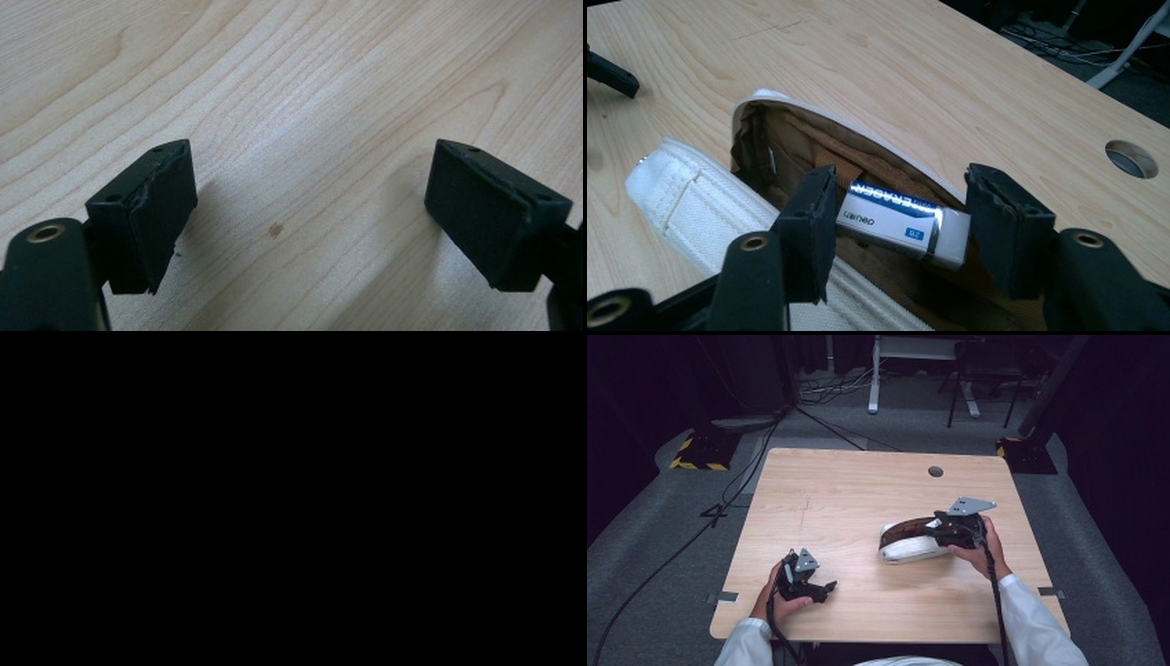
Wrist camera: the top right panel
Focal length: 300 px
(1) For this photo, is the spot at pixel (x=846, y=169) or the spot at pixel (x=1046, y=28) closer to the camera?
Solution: Between the spot at pixel (x=846, y=169) and the spot at pixel (x=1046, y=28), the lens is nearest to the spot at pixel (x=846, y=169).
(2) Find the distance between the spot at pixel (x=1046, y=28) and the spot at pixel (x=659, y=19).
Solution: The 3D distance between the spot at pixel (x=1046, y=28) and the spot at pixel (x=659, y=19) comes to 80.3 inches.
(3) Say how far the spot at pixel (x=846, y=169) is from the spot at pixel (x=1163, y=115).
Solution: As the crow flies, the spot at pixel (x=846, y=169) to the spot at pixel (x=1163, y=115) is 75.0 inches.
